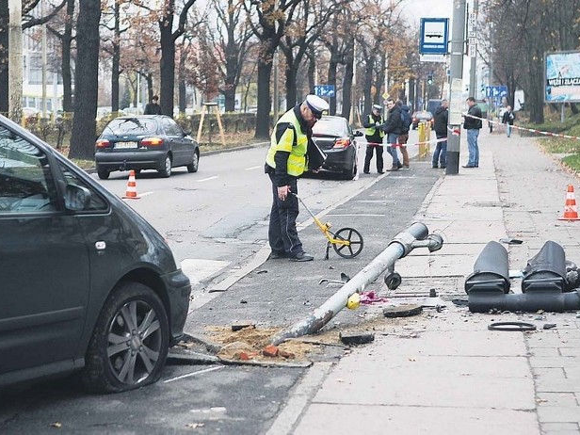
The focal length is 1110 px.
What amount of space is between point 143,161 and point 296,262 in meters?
14.3

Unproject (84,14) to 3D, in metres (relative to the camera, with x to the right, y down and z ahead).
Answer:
(-5.63, -5.55, 30.48)

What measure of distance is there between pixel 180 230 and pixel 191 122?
36974mm

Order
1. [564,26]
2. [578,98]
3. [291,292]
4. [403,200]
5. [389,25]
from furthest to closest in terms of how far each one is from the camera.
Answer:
[389,25], [564,26], [578,98], [403,200], [291,292]

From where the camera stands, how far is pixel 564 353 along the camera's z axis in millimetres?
6927

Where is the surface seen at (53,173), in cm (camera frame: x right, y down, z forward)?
(-125, -23, 587)

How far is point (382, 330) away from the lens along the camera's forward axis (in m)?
7.87

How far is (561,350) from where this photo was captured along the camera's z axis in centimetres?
701

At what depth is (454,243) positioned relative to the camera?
12908mm

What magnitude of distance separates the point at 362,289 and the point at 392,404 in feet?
7.88

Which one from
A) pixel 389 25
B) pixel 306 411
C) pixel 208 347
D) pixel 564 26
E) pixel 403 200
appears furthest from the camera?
pixel 389 25

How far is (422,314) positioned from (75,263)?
3.46 m

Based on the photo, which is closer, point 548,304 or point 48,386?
point 48,386

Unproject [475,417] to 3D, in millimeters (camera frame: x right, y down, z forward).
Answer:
(924, 994, 5536)

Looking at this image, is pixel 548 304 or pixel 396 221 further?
pixel 396 221

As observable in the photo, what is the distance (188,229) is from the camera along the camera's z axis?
50.6ft

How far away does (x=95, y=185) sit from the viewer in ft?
20.3

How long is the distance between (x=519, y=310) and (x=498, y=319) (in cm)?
28

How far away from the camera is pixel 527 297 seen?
821 cm

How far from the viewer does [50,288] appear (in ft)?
18.3

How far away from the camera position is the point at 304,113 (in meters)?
11.5

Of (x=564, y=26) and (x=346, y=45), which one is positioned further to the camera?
(x=346, y=45)

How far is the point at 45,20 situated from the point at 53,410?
119ft
